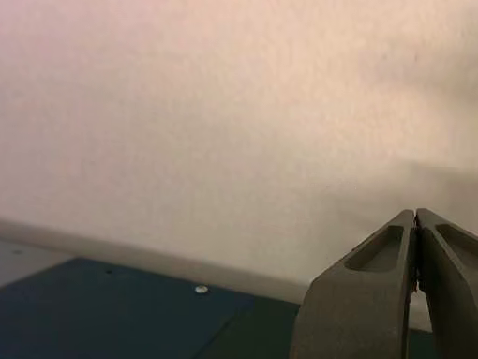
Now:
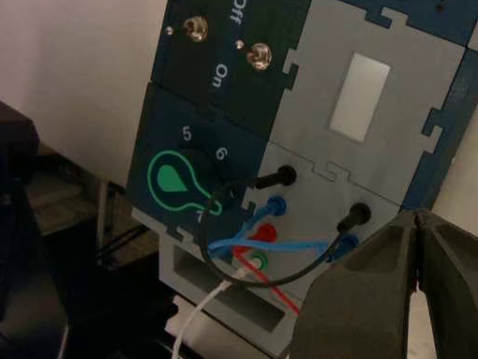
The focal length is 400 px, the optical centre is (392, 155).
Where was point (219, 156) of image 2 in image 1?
out of view
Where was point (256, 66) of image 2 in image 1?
out of view
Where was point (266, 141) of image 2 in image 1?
out of view
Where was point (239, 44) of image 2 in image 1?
out of view
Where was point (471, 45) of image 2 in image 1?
out of view
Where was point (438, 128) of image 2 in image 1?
out of view
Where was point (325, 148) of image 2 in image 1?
out of view
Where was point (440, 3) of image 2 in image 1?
out of view
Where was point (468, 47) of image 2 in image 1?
out of view
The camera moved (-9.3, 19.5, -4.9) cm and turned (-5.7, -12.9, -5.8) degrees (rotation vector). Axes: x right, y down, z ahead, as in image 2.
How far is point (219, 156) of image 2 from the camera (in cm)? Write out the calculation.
Match in image 1: out of view, so can't triangulate
Depth by eye ≈ 27.4 cm
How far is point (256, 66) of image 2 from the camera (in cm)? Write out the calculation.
Match in image 1: out of view, so can't triangulate
Depth by eye ≈ 25.4 cm
